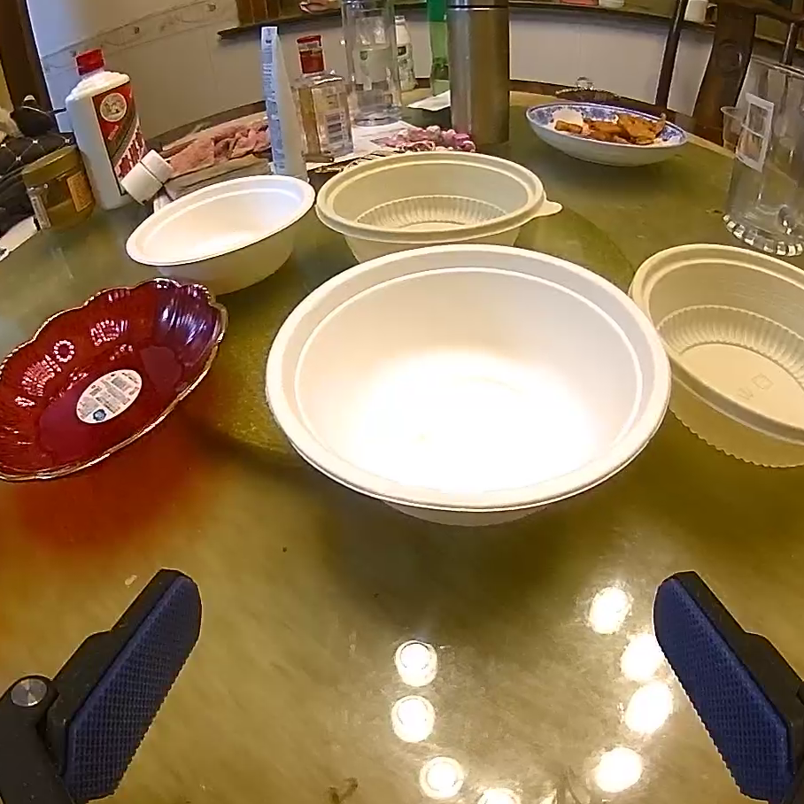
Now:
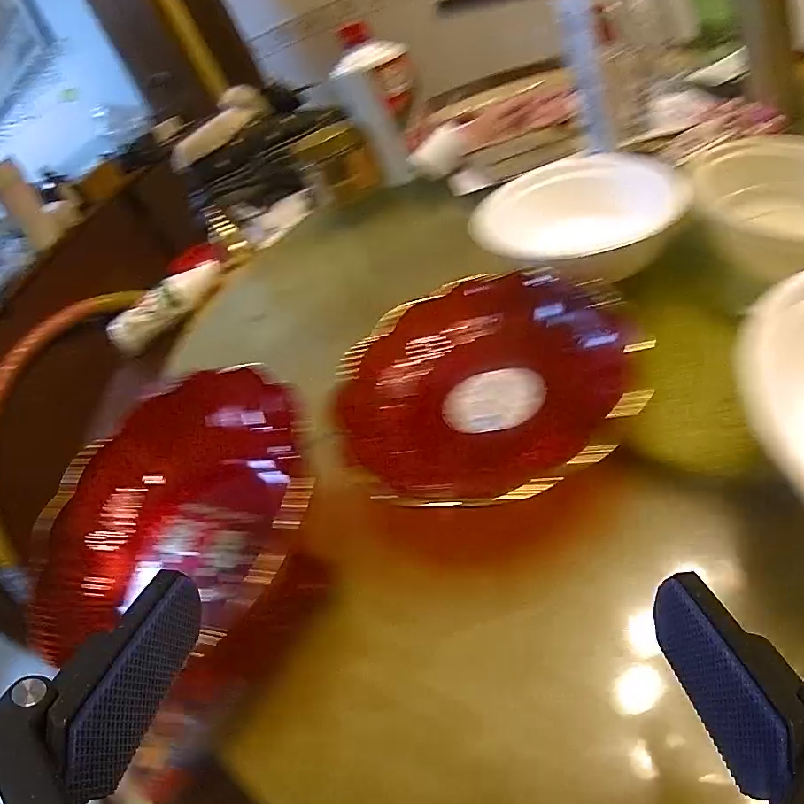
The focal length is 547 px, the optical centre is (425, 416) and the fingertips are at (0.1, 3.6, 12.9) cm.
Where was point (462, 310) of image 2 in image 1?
[100, 317]
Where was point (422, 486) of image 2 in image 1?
[37, 470]
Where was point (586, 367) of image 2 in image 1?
[187, 362]
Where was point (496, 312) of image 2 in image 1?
[127, 317]
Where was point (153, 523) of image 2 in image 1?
out of view
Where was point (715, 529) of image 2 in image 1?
[298, 513]
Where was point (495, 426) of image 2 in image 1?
[104, 417]
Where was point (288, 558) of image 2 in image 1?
out of view
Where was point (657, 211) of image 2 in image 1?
[281, 222]
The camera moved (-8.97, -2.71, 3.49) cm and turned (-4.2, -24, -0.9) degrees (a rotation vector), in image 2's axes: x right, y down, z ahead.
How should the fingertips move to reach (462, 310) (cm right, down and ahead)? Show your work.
Match in image 1: (100, 317)
Lens distortion: too large to triangulate
Depth: about 32.0 cm
Right of the camera = (x - centre x) * depth / focal length = (462 - 425) * 32.0 / 547 = 2.2 cm
Down from the camera = (y - centre y) * depth / focal length = (310 - 416) * 32.0 / 547 = -6.2 cm
From the fingertips = (right, down, depth) - fingertips = (2.2, -6.2, 32.0) - (0.1, 3.6, 12.9) = (2.1, -9.8, 19.1) cm
Between the fingers? no
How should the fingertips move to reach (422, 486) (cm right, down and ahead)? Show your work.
Match in image 1: (37, 470)
Lens distortion: too large to triangulate
Depth: about 24.7 cm
Right of the camera = (x - centre x) * depth / focal length = (422 - 425) * 24.7 / 547 = -0.1 cm
Down from the camera = (y - centre y) * depth / focal length = (486 - 416) * 24.7 / 547 = 3.2 cm
From the fingertips = (right, down, depth) - fingertips = (-0.1, 3.2, 24.7) - (0.1, 3.6, 12.9) = (-0.2, -0.4, 11.8) cm
Between the fingers? no
